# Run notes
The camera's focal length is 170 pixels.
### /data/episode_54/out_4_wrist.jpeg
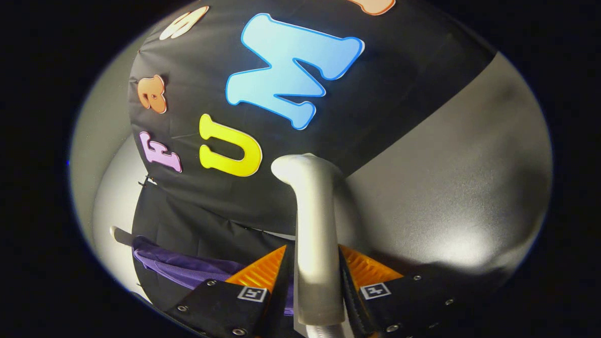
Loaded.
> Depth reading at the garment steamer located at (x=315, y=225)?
4.6 inches.
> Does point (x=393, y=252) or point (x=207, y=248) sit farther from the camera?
Point (x=207, y=248).
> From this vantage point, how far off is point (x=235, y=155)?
25.5 inches.
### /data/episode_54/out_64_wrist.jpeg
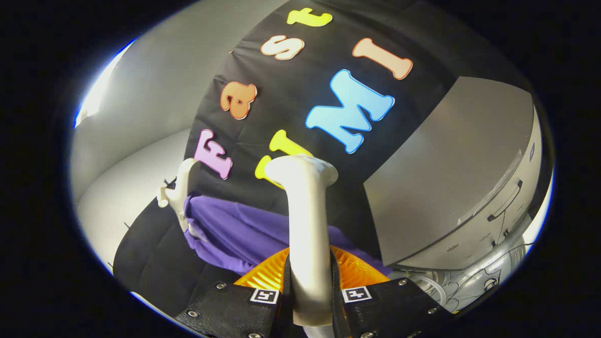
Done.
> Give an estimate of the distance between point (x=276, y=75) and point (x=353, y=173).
27.2 inches.
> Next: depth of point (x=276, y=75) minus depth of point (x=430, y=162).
16.3 inches.
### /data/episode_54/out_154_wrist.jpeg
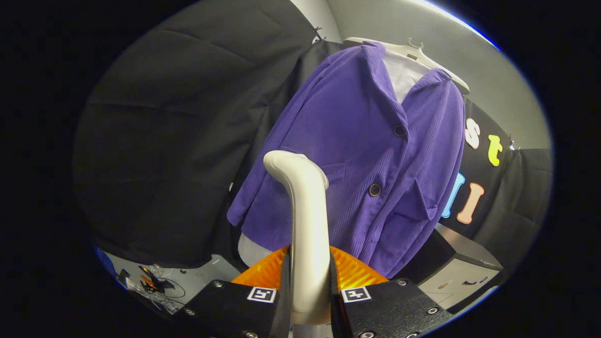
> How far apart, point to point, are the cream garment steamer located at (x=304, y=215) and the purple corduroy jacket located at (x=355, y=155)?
6.9 inches.
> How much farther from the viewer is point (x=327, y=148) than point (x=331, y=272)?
7.2 inches.
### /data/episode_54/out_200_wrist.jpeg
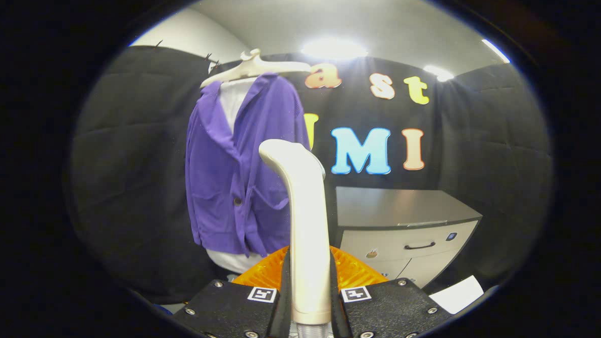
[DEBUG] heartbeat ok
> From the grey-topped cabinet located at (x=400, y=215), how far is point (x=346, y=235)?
6.7 inches.
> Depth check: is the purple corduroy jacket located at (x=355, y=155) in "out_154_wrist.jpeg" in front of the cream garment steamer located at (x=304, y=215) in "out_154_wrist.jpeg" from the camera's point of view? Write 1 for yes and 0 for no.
0
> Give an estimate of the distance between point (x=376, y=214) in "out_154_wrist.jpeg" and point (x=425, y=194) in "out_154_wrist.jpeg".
4.1 inches.
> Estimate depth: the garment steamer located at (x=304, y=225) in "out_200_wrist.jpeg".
4.6 inches.
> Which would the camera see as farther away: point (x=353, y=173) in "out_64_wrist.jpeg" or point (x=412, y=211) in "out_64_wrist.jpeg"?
Point (x=353, y=173) in "out_64_wrist.jpeg".
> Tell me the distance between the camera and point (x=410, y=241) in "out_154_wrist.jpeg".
8.7 inches.
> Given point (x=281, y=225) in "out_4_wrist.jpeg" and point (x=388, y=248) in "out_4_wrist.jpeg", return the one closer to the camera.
Point (x=388, y=248) in "out_4_wrist.jpeg".
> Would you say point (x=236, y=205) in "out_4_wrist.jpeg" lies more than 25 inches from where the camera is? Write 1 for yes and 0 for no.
1
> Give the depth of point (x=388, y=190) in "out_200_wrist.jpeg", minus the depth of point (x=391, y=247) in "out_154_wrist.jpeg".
13.6 inches.
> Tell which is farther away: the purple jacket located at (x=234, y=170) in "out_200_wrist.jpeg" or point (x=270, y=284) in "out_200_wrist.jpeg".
The purple jacket located at (x=234, y=170) in "out_200_wrist.jpeg".
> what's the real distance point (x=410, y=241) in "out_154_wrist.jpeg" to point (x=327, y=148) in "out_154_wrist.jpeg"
9.7 inches.
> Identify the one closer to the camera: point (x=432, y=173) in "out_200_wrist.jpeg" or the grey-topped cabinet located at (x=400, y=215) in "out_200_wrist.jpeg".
The grey-topped cabinet located at (x=400, y=215) in "out_200_wrist.jpeg".
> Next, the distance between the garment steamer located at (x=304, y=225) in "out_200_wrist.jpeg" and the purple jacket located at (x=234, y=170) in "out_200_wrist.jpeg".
12.9 inches.
